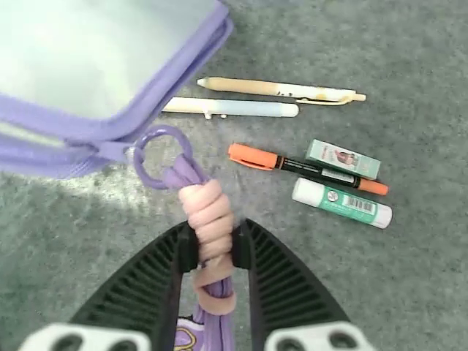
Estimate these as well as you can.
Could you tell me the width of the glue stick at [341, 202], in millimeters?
about 19 mm

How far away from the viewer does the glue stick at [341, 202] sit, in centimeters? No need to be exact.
about 27 cm

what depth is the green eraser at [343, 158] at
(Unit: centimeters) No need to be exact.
about 27 cm

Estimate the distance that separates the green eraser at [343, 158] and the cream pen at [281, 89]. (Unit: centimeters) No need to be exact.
about 8 cm

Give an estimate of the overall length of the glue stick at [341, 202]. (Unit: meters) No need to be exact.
about 0.08 m

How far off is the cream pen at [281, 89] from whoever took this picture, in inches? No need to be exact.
about 11 in

